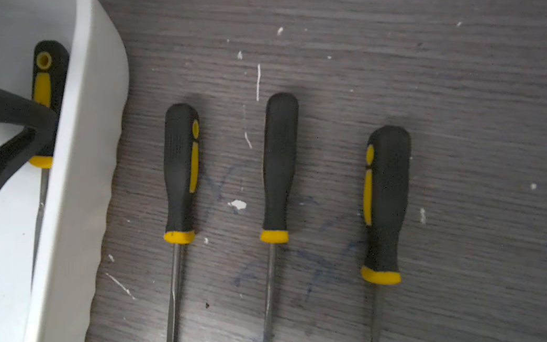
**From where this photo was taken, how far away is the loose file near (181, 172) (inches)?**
Around 6.1 in.

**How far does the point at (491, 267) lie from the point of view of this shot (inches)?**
That's 6.5 in.

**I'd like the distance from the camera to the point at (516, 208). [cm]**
The depth is 16.7 cm.

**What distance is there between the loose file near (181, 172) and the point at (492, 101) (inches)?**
They're about 5.2 in apart.

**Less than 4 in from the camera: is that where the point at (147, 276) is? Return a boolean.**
False

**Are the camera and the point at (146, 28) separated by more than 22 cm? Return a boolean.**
False

